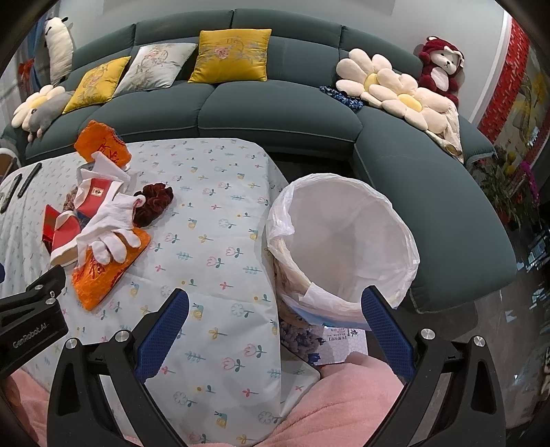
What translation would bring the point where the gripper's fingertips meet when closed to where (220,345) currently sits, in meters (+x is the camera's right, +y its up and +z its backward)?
(-0.065, -0.095, -0.087)

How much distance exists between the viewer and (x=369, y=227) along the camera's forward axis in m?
0.414

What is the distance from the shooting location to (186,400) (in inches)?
6.57

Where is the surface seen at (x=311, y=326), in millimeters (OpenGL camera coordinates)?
(81, -220, -457)

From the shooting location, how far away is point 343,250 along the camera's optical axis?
484 millimetres

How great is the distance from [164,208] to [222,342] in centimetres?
22.9

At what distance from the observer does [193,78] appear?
2.898 ft

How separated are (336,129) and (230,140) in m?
0.540

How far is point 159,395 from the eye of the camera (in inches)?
6.38

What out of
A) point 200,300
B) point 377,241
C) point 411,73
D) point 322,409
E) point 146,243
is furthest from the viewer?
point 411,73

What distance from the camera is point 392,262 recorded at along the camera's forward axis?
13.63 inches

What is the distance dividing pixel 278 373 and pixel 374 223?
32.7cm

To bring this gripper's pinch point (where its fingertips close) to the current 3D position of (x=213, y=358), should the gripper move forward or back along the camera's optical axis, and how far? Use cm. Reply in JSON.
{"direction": "forward", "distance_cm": 7.5}

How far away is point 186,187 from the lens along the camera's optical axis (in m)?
0.356

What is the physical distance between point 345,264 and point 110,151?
57.7 centimetres

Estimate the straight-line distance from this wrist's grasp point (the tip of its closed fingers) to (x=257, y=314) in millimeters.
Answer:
133

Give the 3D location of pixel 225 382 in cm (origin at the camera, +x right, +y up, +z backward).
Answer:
(-5.7, -16.8, -19.0)

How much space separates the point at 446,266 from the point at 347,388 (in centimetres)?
44.7

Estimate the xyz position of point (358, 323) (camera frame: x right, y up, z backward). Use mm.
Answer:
(114, -127, -262)

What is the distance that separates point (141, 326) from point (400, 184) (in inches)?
27.40

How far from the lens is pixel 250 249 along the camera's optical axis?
299mm

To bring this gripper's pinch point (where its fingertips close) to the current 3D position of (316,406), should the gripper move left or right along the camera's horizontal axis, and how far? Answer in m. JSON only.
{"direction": "right", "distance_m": 0.041}

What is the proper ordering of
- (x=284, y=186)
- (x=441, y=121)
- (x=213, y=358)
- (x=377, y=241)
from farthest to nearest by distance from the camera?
(x=441, y=121) > (x=284, y=186) > (x=377, y=241) > (x=213, y=358)

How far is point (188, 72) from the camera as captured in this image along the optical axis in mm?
915

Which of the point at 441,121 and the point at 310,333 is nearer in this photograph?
the point at 310,333

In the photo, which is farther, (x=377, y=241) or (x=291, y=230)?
(x=377, y=241)
